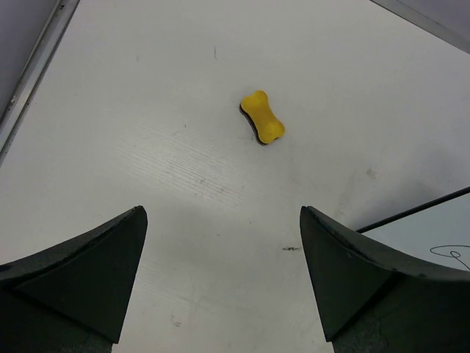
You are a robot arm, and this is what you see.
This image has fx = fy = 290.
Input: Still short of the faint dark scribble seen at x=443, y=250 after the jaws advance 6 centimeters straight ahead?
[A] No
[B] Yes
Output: [B] Yes
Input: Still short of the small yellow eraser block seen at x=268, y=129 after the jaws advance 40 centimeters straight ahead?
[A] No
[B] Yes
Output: [A] No
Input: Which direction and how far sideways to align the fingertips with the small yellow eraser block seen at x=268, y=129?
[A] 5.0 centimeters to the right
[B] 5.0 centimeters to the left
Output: [A] 5.0 centimeters to the right
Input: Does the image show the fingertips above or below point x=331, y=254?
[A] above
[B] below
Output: [A] above
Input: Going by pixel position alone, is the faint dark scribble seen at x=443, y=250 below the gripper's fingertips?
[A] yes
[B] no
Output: [A] yes
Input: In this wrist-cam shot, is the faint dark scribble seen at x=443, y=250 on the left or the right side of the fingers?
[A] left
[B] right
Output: [B] right
